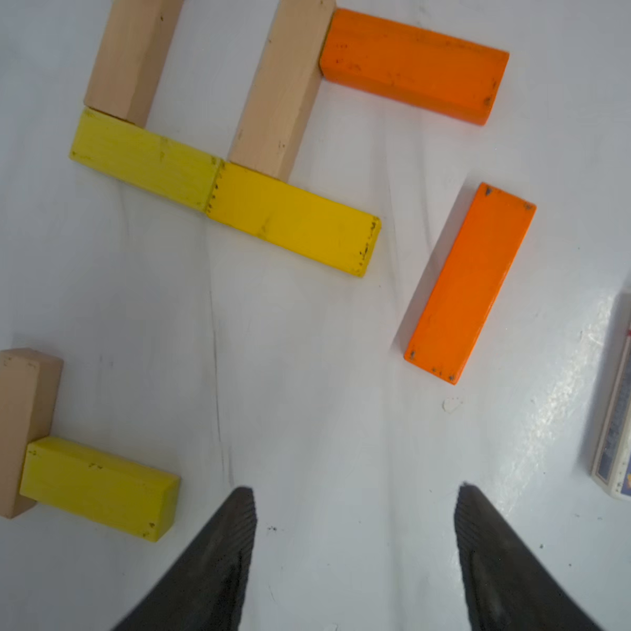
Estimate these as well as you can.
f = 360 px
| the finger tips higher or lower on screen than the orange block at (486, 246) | lower |
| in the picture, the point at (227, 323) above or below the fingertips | above |
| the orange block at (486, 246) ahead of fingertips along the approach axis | 10.1 centimetres |
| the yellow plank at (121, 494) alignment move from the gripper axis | left 13.0 centimetres and down 8.7 centimetres |
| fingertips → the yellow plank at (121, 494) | 17.1 centimetres |
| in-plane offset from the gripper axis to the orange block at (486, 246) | right 6.1 centimetres and up 3.6 centimetres |
